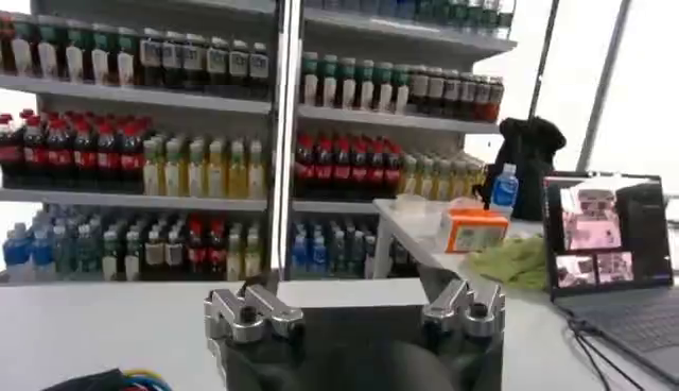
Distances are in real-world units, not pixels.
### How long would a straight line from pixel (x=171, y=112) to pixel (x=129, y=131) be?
30.6 cm

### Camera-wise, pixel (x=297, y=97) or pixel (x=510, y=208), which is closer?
Pixel (x=510, y=208)

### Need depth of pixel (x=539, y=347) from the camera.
51.8 cm

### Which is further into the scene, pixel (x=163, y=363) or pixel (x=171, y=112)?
Pixel (x=171, y=112)

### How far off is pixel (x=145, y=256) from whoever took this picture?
131.6 cm

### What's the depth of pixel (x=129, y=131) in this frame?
122.7 cm

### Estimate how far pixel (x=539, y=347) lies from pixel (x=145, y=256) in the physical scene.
130.9 cm

